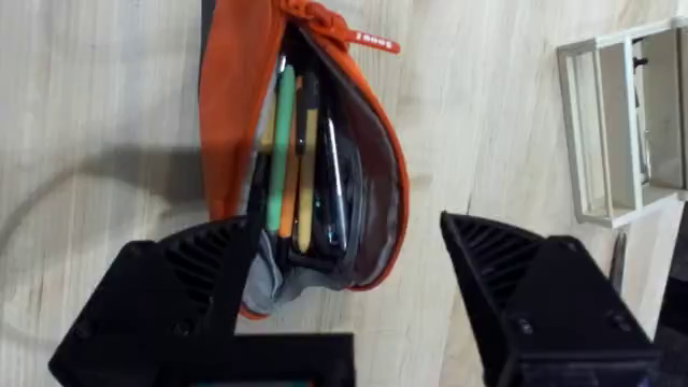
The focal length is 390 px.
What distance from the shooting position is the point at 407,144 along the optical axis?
34.7cm

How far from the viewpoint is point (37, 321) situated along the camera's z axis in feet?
0.890

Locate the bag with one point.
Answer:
(231, 118)

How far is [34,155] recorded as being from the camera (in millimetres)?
257

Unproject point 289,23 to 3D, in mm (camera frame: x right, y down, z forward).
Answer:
(-34, -95, 228)

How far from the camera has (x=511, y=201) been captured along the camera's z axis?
394 mm

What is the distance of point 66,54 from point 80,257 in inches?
5.40

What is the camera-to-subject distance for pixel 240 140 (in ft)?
0.720

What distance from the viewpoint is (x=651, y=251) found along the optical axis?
0.479 m

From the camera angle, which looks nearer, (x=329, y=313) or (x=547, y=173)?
(x=329, y=313)

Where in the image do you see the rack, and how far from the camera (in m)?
(618, 108), 0.380 m

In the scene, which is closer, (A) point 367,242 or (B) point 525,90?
(A) point 367,242

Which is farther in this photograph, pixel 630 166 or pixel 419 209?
pixel 630 166

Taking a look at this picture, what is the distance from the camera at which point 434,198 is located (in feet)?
1.192

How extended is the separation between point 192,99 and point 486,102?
256 mm

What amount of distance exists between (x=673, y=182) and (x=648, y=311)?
0.178 meters

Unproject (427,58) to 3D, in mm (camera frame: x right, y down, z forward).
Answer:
(68, -112, 341)

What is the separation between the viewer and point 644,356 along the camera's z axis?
100mm
